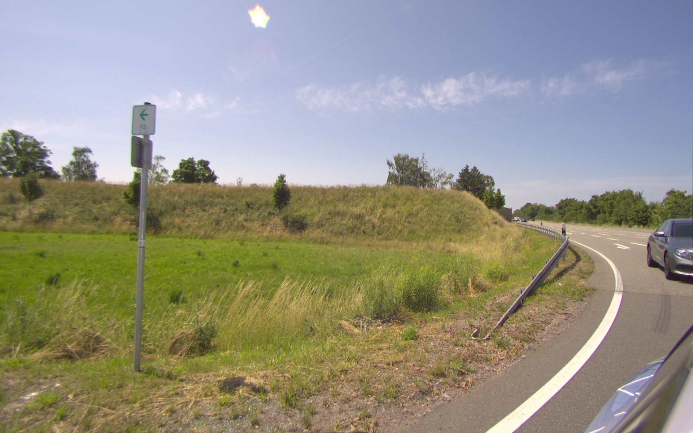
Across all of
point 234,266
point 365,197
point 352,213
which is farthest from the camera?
point 365,197

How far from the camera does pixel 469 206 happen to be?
5368 cm

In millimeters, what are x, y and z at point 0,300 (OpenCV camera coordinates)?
(-10573, 2628, 11105)

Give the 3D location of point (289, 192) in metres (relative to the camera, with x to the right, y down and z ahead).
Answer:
(-5.95, -2.24, 40.84)

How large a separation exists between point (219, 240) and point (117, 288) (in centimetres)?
2315

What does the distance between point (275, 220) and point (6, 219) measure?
29.2 meters

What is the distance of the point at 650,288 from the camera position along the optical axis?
730 centimetres

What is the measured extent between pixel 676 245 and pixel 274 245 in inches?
1012

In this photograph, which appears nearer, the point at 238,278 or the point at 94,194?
the point at 238,278

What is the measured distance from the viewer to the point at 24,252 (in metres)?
22.3

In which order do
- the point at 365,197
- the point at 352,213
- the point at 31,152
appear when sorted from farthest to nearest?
1. the point at 31,152
2. the point at 365,197
3. the point at 352,213

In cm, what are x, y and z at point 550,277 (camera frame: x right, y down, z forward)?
(508, 152, 871)

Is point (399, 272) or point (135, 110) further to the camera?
point (399, 272)

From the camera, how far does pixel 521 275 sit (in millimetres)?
9403

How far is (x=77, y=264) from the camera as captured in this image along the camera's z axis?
18.7m

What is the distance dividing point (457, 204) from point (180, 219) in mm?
35168

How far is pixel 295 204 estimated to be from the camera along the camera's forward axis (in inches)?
1715

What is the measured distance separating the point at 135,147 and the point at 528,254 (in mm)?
16706

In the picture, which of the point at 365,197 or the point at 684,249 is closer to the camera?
the point at 684,249

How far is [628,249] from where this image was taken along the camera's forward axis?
16993 millimetres

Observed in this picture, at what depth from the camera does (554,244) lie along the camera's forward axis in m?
19.9

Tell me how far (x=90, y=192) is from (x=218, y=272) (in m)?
36.5

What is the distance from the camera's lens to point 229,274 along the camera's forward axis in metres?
17.3
